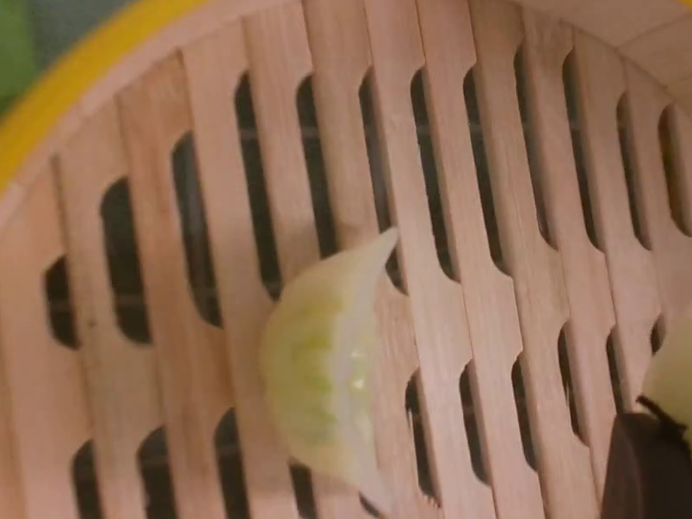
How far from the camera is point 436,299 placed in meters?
0.18

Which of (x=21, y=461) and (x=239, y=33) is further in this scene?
(x=239, y=33)

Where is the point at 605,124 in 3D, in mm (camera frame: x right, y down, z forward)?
(68, -36, 201)

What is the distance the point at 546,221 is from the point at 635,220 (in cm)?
2.7

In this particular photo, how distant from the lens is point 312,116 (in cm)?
18.6

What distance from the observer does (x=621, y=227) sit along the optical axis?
20.0 centimetres

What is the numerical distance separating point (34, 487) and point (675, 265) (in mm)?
162

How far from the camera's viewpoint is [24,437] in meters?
0.16

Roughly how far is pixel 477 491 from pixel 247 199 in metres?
0.09

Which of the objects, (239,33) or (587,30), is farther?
(587,30)

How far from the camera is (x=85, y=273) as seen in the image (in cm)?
16.4

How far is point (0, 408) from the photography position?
15.6 centimetres

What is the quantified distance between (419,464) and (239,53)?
102 millimetres

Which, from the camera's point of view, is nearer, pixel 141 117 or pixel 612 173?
pixel 141 117

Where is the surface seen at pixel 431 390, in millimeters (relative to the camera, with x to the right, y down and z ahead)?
(20, 31, 181)

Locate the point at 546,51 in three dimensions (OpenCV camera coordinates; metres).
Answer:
(0.051, -0.054, 0.198)

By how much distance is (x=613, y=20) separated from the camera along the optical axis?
189 millimetres

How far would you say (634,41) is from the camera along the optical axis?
0.638 ft

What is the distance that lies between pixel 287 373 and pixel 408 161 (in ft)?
0.20

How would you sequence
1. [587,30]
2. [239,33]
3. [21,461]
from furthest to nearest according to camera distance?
[587,30], [239,33], [21,461]

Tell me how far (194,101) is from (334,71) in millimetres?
34

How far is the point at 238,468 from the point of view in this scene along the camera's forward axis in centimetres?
17.0

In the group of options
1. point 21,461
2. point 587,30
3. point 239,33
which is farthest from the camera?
point 587,30
